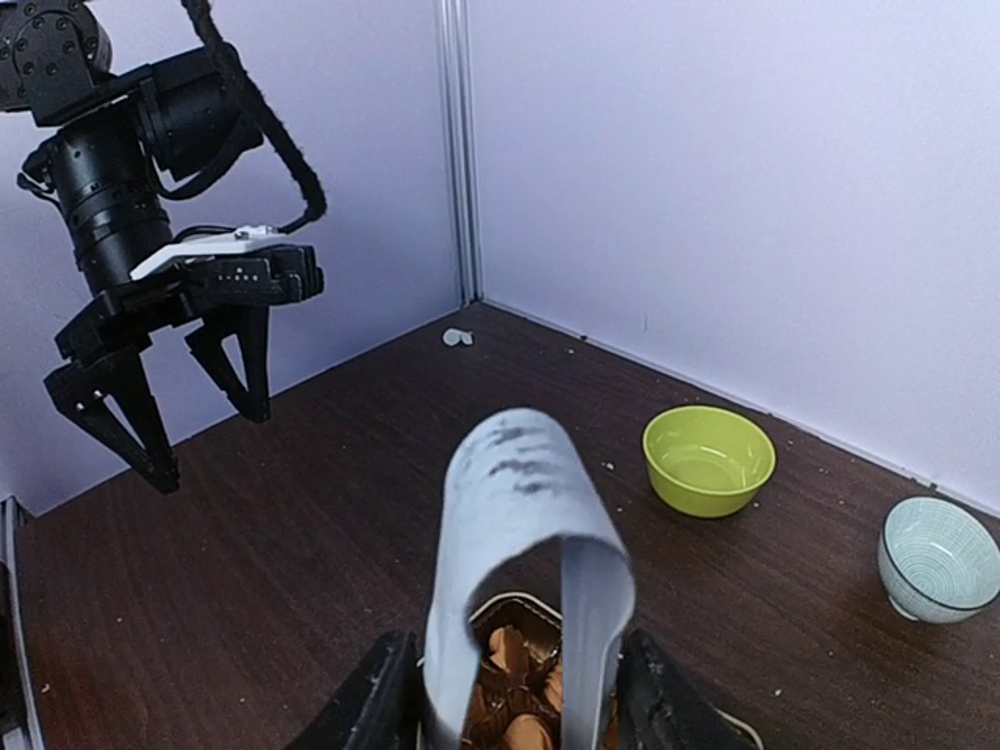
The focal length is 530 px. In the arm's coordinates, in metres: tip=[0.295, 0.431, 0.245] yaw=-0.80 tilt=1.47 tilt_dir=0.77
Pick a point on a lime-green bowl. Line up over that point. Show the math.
Lime-green bowl: at (710, 460)
Where the gripper would land: (516, 655)
Gap right in the image ≈ 0.170 m
Gap up in the image ≈ 0.302 m
Image right, in the arm's axes = (cos(yaw), sin(yaw)) = (cos(-0.80), sin(-0.80)) = (0.697, -0.717)
Image up, in the arm's axes = (-sin(yaw), cos(yaw)) = (0.717, 0.697)
Move = gap right × image right + gap up × image up = 0.170 × (0.697, -0.717) + 0.302 × (0.717, 0.697) = (0.335, 0.089) m
New position = tip + move = (0.295, 0.431) + (0.335, 0.089) = (0.630, 0.520) m
Length of the move = √(0.335² + 0.089²) = 0.347 m
Lined up to begin with (within 0.02 m)? 0.347 ≥ 0.02, so no
